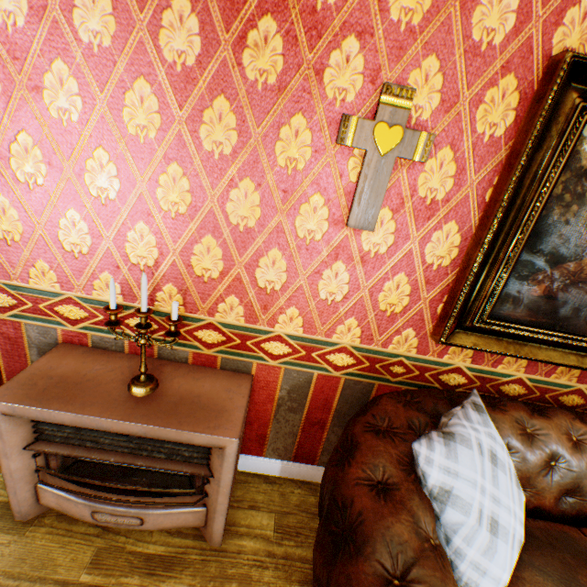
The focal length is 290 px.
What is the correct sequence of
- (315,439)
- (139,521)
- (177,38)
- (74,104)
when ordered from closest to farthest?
(177,38), (74,104), (139,521), (315,439)

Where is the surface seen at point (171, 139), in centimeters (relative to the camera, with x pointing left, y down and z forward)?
(58, -73, 140)

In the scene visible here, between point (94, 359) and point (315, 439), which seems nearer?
point (94, 359)

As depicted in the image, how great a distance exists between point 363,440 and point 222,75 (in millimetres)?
1774

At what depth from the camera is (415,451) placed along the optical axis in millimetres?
1220

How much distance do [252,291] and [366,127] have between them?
1.00 metres

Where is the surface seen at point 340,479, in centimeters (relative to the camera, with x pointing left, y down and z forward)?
(-20, 78, 124)

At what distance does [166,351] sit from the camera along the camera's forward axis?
185 cm

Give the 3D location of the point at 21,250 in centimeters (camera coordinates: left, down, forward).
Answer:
(150, -23, 162)

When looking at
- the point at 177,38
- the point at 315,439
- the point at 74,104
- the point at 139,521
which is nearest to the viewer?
the point at 177,38

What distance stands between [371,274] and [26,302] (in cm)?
202

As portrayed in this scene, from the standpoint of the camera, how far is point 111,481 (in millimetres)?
1712

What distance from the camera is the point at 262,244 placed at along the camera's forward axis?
1580mm

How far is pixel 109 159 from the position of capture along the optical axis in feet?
4.70

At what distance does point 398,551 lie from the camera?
0.96 metres

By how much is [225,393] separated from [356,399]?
87 cm

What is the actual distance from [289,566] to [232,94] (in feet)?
8.43

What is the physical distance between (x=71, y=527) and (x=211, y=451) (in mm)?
1018

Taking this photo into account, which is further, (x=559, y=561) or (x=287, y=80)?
(x=559, y=561)

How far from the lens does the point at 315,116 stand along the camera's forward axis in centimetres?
135

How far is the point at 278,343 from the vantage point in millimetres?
1814

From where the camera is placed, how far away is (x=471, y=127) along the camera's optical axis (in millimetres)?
1357

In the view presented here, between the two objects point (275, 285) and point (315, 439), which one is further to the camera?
point (315, 439)
